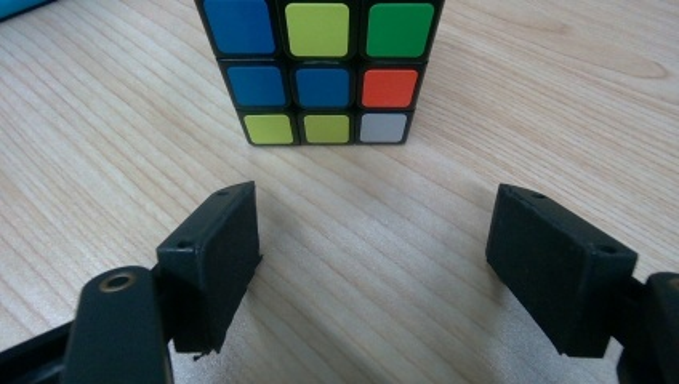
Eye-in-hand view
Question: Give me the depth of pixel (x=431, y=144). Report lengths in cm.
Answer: About 12.3 cm.

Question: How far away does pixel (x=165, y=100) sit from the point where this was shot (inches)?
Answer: About 5.3 in.

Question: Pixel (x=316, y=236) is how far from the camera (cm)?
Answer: About 10.6 cm.

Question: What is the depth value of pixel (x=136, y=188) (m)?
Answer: About 0.115 m.

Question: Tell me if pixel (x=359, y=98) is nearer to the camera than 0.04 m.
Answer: No.

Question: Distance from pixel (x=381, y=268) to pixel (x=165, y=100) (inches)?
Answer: About 4.1 in.

